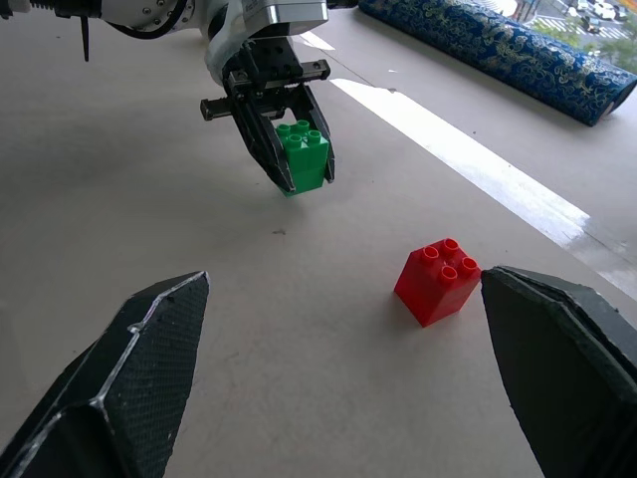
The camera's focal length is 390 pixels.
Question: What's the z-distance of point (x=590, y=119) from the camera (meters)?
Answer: 0.471 m

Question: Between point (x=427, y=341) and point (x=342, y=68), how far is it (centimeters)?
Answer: 37.2 cm

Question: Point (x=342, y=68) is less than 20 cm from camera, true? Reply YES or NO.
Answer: NO

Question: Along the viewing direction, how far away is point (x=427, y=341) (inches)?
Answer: 9.0 in

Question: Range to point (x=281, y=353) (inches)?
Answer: 8.3 in

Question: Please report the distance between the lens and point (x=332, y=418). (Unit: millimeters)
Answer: 191 mm

